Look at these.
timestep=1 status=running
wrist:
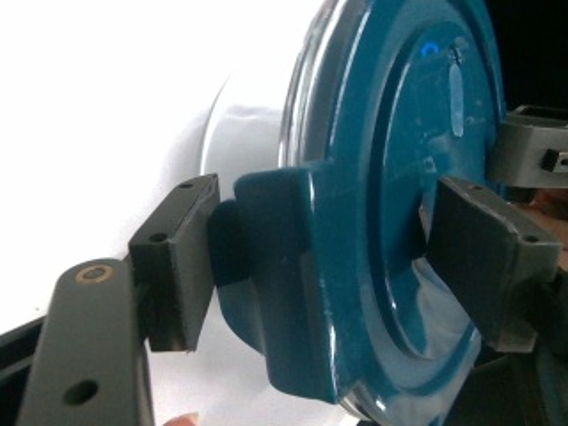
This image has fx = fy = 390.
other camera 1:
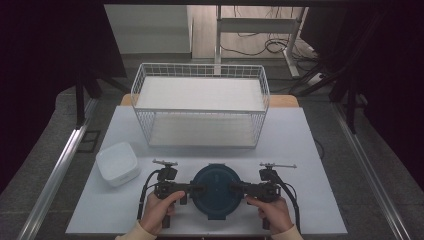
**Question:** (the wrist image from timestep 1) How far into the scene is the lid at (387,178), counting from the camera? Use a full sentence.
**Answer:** Measured from the camera, the lid at (387,178) is 9.2 centimeters away.

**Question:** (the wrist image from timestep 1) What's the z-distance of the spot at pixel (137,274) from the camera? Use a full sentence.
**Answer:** The distance between the camera and the spot at pixel (137,274) comes out to 7.6 centimeters.

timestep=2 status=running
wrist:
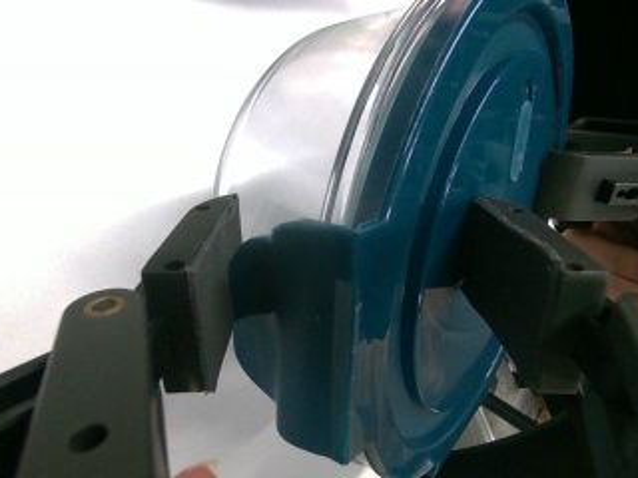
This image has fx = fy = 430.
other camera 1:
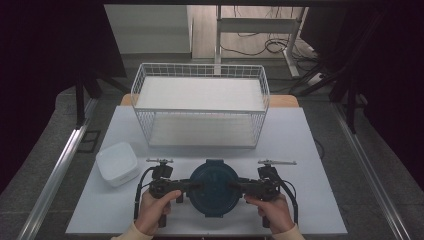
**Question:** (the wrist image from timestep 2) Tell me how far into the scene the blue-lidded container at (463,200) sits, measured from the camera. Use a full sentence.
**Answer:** From the lens, the blue-lidded container at (463,200) is about 10.7 centimeters away.

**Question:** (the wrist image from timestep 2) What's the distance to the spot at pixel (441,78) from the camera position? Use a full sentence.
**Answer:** The camera is separated from the spot at pixel (441,78) by 8.8 centimeters.

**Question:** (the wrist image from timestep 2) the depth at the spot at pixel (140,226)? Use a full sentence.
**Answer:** The spot at pixel (140,226) sits 16.1 centimeters from the camera.

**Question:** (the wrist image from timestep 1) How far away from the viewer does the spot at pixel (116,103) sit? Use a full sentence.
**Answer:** The estimated depth of the spot at pixel (116,103) from the camera is 13.2 centimeters.

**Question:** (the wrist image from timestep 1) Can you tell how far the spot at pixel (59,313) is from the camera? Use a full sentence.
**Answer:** The spot at pixel (59,313) sits 6.3 centimeters from the camera.

